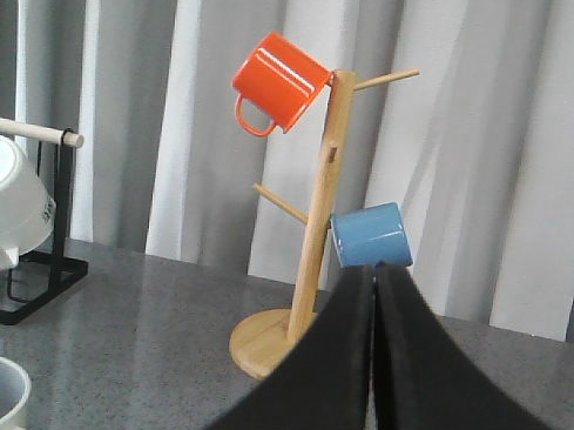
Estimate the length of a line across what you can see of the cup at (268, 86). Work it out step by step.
Real size ≈ 6.7 cm
Endpoints: (242, 67), (303, 112)
Size in pixels = √((303 − 242)² + (112 − 67)²) = 76 px
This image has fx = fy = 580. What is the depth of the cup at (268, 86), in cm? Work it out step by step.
Depth = focal length × real size ÷ size in pixels = 580 × 6.7 ÷ 76 = 51.1 cm
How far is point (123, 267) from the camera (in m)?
0.706
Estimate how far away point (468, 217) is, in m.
0.715
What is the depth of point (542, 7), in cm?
66.7
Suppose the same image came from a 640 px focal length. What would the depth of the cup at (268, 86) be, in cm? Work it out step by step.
Depth = focal length × real size ÷ size in pixels = 640 × 6.7 ÷ 76 = 56.4 cm
